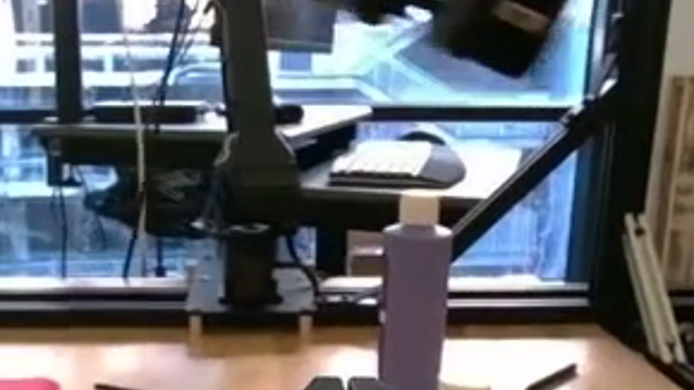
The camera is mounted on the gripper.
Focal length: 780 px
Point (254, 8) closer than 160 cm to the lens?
Yes
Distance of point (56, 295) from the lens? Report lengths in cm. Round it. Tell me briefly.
The depth of point (56, 295) is 78 cm.
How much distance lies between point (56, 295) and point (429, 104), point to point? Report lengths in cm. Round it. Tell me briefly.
Straight-line distance, point (56, 295) to point (429, 104): 279 cm.
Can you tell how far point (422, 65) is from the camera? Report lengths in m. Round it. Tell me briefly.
In camera coordinates, point (422, 65) has a depth of 3.43 m.
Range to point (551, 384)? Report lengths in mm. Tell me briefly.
In camera coordinates, point (551, 384) has a depth of 643 mm.
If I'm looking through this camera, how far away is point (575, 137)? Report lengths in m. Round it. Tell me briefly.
Looking through the camera, point (575, 137) is about 0.77 m away.
